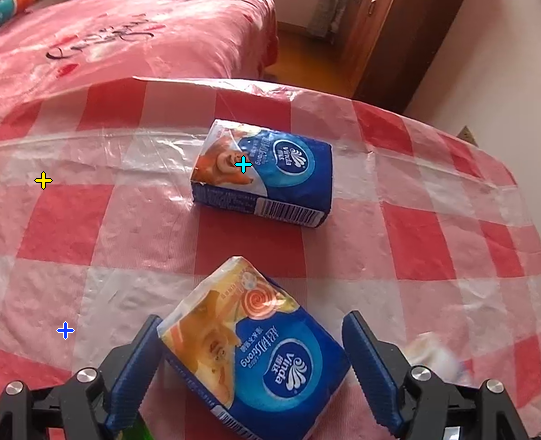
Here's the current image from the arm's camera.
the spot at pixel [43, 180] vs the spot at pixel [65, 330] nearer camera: spot at pixel [65, 330]
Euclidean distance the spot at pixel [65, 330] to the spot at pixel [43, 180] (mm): 109
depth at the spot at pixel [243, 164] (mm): 142
